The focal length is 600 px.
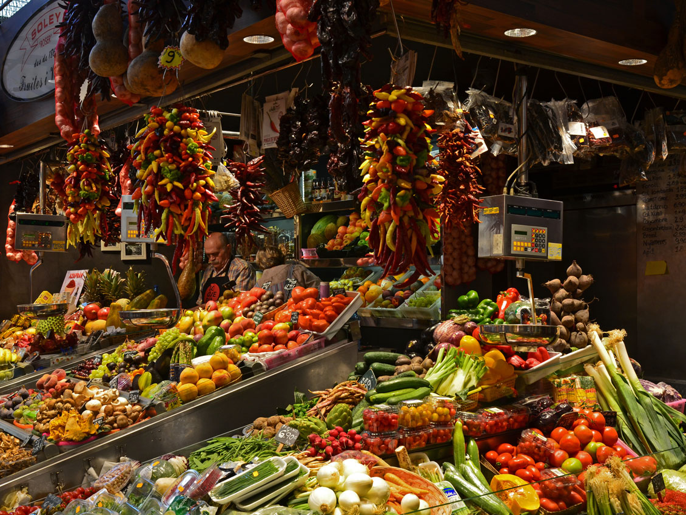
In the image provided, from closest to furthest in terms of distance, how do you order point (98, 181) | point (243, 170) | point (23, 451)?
1. point (23, 451)
2. point (98, 181)
3. point (243, 170)

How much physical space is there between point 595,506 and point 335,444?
49.0 inches

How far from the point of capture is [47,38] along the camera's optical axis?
5690mm

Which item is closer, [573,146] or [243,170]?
[573,146]

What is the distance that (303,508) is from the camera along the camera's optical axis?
2.57m

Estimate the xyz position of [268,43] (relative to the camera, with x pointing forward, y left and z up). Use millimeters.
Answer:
(3568, 442, 1267)

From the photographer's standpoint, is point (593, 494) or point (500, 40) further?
point (500, 40)

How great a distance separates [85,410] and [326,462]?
5.47 ft

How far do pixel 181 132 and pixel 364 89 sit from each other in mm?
1104

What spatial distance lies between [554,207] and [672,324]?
3.61 meters

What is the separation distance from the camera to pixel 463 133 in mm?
4442

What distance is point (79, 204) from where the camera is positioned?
4.47 m

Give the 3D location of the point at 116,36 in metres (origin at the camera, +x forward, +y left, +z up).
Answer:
(3.72, 1.40, 1.37)

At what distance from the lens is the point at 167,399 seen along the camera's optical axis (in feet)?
12.5

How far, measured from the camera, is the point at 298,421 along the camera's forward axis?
330 centimetres

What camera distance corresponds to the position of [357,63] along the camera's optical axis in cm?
254

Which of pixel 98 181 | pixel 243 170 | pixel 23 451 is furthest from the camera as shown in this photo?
pixel 243 170

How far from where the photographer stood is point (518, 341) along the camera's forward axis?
10.8ft

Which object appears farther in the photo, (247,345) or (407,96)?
(247,345)

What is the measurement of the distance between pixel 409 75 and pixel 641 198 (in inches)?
162

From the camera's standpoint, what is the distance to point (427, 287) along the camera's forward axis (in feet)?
18.2

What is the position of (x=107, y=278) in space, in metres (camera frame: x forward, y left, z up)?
(7.59, 2.97, -0.26)

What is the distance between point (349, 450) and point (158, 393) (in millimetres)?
1449
